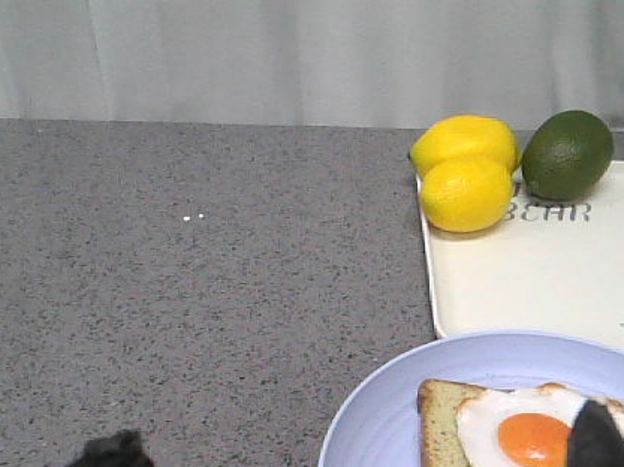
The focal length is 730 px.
From the middle of the image, which direction, right or left, should a sideways sweep go so that it reaches the border having never met the lemon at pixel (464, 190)?
Left
If you stood in front of the camera looking at it, would the lemon be on your left?
Yes
